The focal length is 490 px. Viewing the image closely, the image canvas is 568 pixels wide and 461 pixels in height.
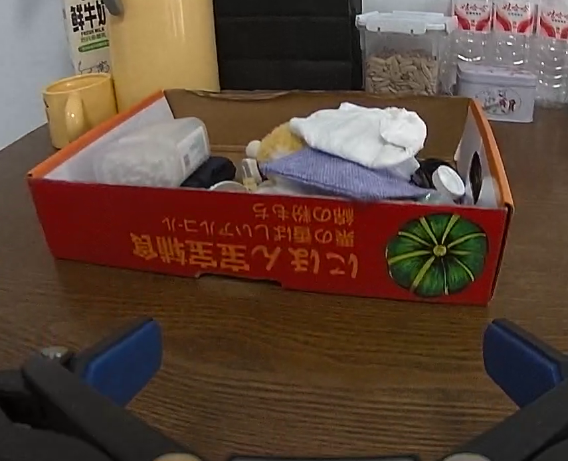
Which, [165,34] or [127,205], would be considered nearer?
[127,205]

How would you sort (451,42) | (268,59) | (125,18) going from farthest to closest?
(268,59) > (451,42) > (125,18)

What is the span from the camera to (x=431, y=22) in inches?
21.44

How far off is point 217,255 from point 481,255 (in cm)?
16.1

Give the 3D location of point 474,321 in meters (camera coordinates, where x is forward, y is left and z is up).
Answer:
(0.278, -0.113, -0.056)

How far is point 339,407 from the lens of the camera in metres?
0.234

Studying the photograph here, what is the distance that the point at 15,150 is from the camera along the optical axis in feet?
1.971

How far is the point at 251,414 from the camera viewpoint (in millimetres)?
233

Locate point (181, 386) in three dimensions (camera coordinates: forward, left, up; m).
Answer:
(0.251, 0.055, -0.083)

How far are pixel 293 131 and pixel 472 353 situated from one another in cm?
20.3

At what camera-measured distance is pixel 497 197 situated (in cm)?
27.3

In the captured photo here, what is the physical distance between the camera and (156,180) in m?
0.344

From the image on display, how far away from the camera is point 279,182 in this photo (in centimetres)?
31.6

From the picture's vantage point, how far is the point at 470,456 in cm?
5.8

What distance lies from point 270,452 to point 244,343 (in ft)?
0.250

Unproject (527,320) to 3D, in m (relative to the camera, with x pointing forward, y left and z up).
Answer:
(0.271, -0.146, -0.057)

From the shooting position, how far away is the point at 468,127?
1.404ft

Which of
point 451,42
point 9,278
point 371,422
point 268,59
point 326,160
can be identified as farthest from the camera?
point 268,59

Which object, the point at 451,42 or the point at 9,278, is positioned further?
the point at 451,42

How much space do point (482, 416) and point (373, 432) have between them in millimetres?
55

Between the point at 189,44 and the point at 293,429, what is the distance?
478mm

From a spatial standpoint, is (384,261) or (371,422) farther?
(384,261)

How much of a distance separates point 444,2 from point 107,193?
580 millimetres
